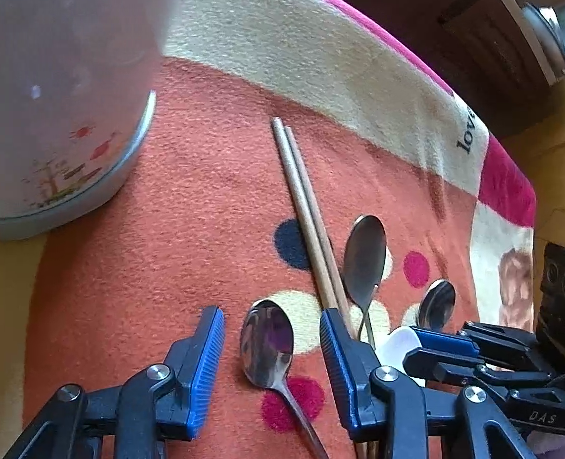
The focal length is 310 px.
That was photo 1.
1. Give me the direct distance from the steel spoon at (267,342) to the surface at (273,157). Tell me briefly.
3.8 in or so.
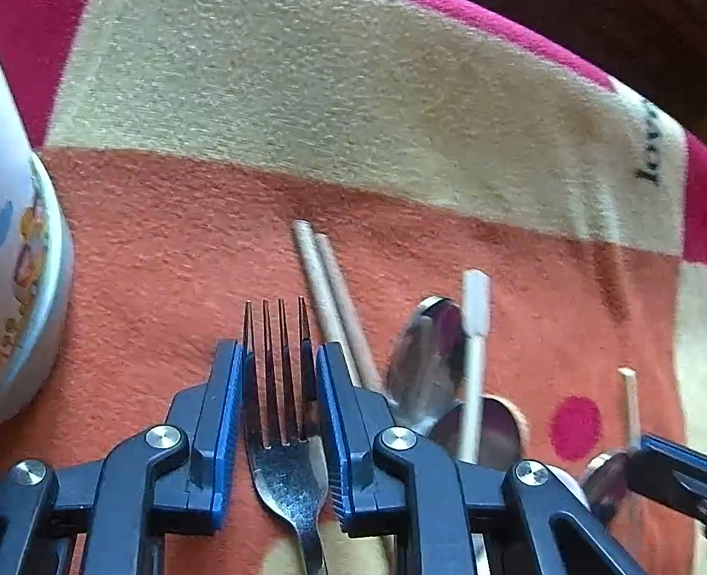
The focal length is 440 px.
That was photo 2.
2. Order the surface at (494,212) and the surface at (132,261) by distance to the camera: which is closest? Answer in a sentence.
That's the surface at (132,261).
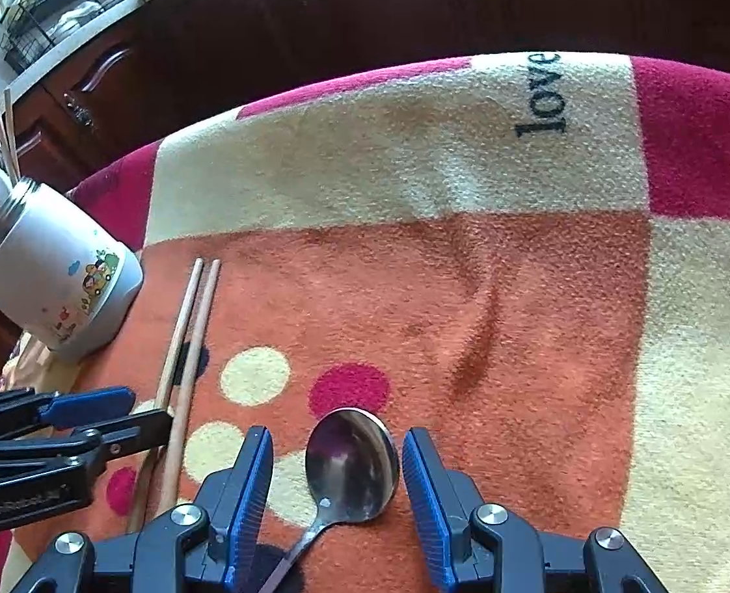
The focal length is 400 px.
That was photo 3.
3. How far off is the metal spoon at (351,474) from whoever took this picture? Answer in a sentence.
It's about 5.2 in away.
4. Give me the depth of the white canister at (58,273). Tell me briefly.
Looks like 8.2 in.
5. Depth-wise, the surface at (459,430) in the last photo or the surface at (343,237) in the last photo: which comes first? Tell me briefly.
The surface at (459,430) in the last photo, I think.
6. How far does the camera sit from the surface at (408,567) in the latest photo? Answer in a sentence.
The camera is 4.4 in from the surface at (408,567) in the latest photo.
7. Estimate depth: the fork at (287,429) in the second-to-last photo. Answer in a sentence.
I'd say 4.8 in.
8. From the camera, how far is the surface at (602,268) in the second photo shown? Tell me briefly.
Depth: 7.9 in.
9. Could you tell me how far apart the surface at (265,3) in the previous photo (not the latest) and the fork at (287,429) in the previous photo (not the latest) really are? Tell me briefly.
Somewhere around 5.7 in.
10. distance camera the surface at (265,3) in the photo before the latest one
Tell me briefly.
Estimated at 5.3 in.
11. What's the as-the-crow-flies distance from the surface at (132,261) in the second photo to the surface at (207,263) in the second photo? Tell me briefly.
Around 0.9 in.
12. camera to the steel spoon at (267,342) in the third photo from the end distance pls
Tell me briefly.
4.8 in.
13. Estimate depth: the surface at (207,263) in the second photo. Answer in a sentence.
Its depth is about 5.2 in.
